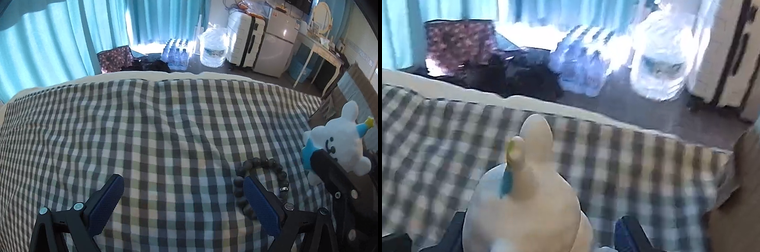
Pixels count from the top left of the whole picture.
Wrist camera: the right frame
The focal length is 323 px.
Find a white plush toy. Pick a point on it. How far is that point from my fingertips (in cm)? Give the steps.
Where the fingertips would meet: pixel (548, 226), depth: about 12.9 cm
White plush toy: pixel (526, 230), depth: about 8.7 cm
Ahead = object depth - fingertip depth = 8.7 - 12.9 = -4.2 cm
Right of the fingertips: about -0.6 cm
Down from the fingertips: about -1.0 cm
Straight-line distance = sqrt(ahead^2 + right^2 + down^2) = sqrt((-4.2)^2 + (-0.6)^2 + (-1.0)^2) = 4.4 cm
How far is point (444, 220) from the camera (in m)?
0.216
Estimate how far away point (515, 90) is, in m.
1.400
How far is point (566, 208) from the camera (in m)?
0.094
